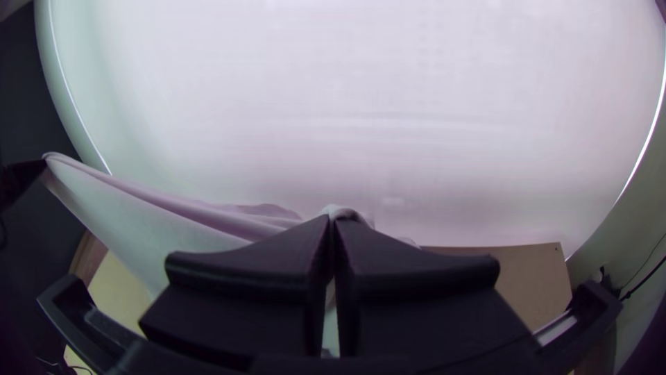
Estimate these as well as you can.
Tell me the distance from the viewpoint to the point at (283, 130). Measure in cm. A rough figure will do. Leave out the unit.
37
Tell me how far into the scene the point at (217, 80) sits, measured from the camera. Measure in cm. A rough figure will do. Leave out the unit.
33
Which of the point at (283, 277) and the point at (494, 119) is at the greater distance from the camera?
point at (494, 119)
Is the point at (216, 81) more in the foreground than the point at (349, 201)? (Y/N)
Y
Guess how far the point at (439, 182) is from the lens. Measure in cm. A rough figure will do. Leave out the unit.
36
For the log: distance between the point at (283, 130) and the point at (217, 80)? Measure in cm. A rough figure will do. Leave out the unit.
14
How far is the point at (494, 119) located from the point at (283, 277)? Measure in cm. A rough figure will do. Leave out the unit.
34
